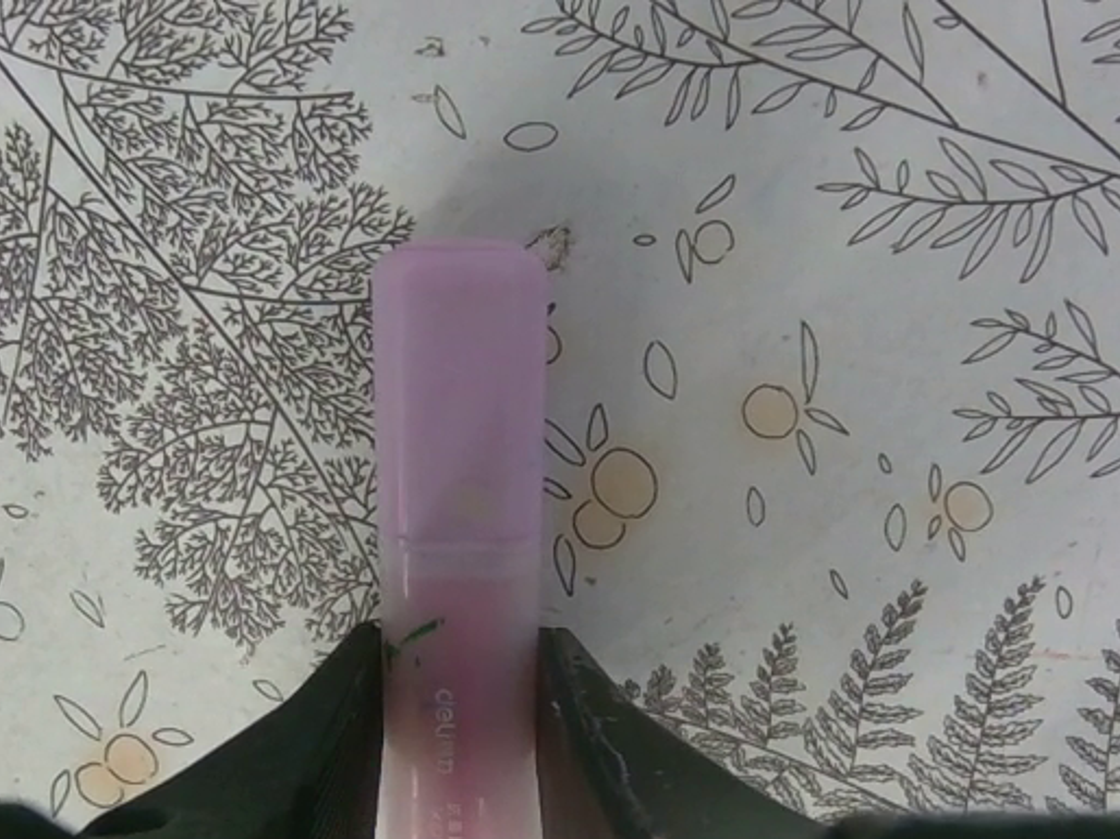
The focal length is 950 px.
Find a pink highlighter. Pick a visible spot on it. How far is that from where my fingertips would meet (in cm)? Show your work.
Where the fingertips would meet: pixel (461, 650), depth ≈ 14.9 cm
Pink highlighter: pixel (460, 288), depth ≈ 12.2 cm
Ahead = object depth - fingertip depth = 12.2 - 14.9 = -2.7 cm
Right of the fingertips ≈ 0.0 cm
Down from the fingertips ≈ -5.0 cm
Total distance = √(ahead² + right² + down²) = √((-2.7)² + 0.0² + (-5.0)²) = 5.7 cm
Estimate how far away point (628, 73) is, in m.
0.132
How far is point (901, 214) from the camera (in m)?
0.134
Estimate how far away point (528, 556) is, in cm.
13.4
